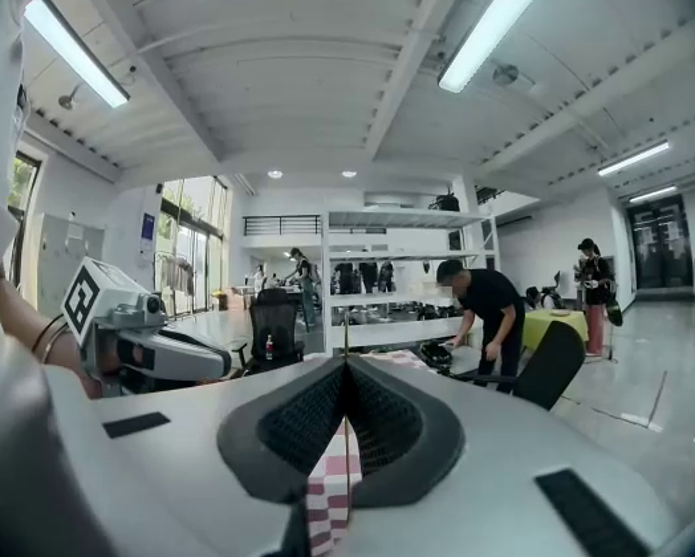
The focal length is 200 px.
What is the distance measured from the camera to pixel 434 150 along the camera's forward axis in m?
2.208

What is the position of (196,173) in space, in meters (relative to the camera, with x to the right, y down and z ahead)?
(-1.872, -1.265, 1.948)

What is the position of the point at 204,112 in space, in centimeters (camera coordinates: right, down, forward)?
(-138.7, -156.6, 131.7)

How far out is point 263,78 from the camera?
1.113 meters

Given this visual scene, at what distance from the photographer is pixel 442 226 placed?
7.745 ft

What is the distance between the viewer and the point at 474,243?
2390 mm

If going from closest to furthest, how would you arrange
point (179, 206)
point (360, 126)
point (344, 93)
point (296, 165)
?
point (344, 93) < point (360, 126) < point (296, 165) < point (179, 206)

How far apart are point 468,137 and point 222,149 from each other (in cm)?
299.1

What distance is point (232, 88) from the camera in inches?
44.87

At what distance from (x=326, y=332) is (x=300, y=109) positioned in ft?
6.816

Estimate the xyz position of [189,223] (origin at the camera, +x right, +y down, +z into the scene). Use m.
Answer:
(-3.573, -1.170, 3.744)

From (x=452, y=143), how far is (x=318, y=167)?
171.9 cm

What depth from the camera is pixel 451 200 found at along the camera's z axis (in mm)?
1960

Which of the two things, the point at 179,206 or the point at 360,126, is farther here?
the point at 179,206

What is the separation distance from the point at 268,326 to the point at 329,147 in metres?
2.164

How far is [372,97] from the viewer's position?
55.28 inches

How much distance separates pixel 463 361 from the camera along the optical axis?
2.030 meters

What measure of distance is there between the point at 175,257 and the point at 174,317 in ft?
3.990

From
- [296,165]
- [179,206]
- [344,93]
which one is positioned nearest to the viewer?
[344,93]

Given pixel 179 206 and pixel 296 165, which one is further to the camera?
pixel 179 206

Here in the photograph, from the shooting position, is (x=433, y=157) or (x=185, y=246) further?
(x=185, y=246)

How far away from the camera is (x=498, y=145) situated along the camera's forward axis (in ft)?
6.317

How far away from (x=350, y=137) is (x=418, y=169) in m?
0.973
